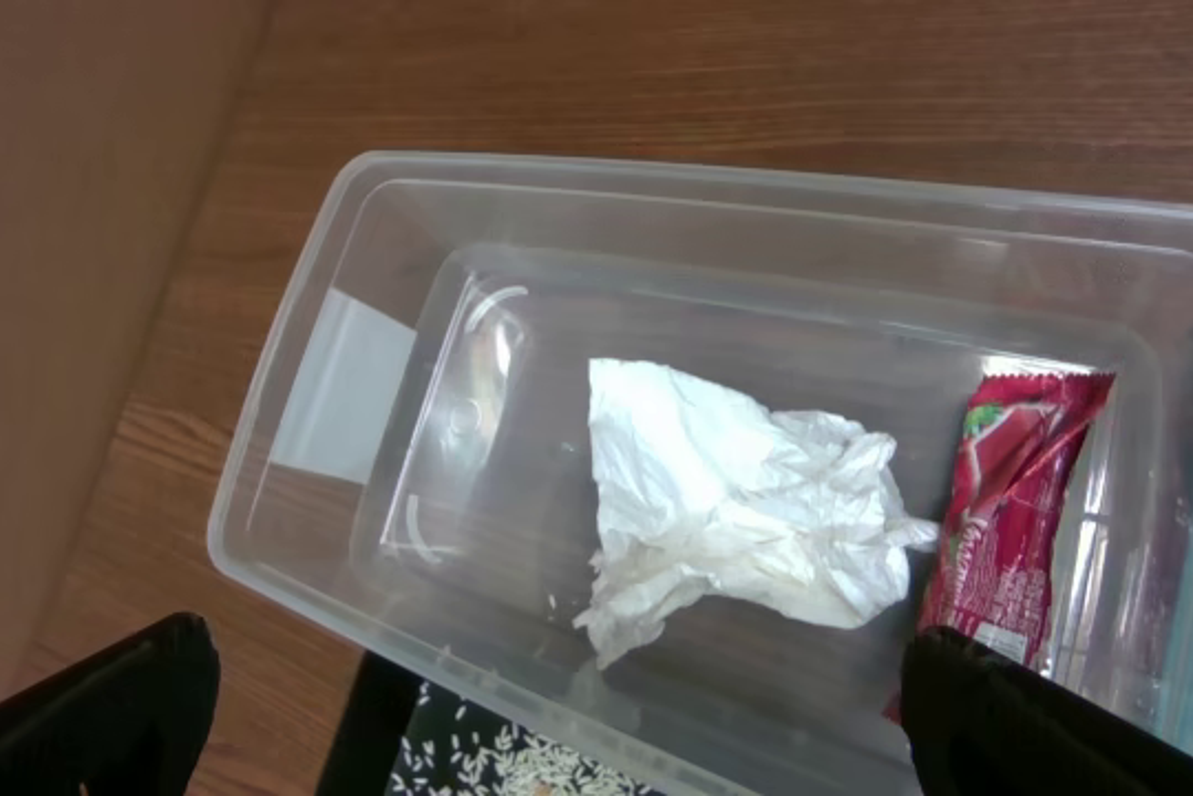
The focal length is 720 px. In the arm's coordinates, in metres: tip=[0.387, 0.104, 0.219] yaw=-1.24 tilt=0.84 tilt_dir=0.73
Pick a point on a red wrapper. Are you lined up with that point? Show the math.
Red wrapper: pixel (1030, 416)
Spot straight below the gripper: (776, 634)
Offset right in the image ~ 0.097 m
Offset up in the image ~ 0.076 m
Image right, in the arm's axes = (cos(yaw), sin(yaw)) = (cos(-1.24), sin(-1.24)) = (0.325, -0.946)
Image up, in the arm's axes = (-sin(yaw), cos(yaw)) = (0.946, 0.325)
Move = offset right * image right + offset up * image up = 0.097 * (0.325, -0.946) + 0.076 * (0.946, 0.325) = (0.103, -0.067) m
Goal = tip + move = (0.387, 0.104) + (0.103, -0.067) = (0.490, 0.037) m
Length of the move = sqrt(0.103**2 + (-0.067)**2) = 0.123 m
Lined up (within 0.02 m)? 0.123 >= 0.02, so no
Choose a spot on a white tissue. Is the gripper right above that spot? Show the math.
White tissue: pixel (750, 511)
Spot straight below the gripper: (776, 634)
Offset right in the image ~ -0.002 m
Offset up in the image ~ 0.045 m
Image right, in the arm's axes = (cos(yaw), sin(yaw)) = (cos(-1.24), sin(-1.24)) = (0.325, -0.946)
Image up, in the arm's axes = (-sin(yaw), cos(yaw)) = (0.946, 0.325)
Move = offset right * image right + offset up * image up = -0.002 * (0.325, -0.946) + 0.045 * (0.946, 0.325) = (0.042, 0.017) m
Goal = tip + move = (0.387, 0.104) + (0.042, 0.017) = (0.429, 0.121) m
Length of the move = sqrt(0.042**2 + 0.017**2) = 0.045 m
Lined up (within 0.02 m)? 0.045 >= 0.02, so no
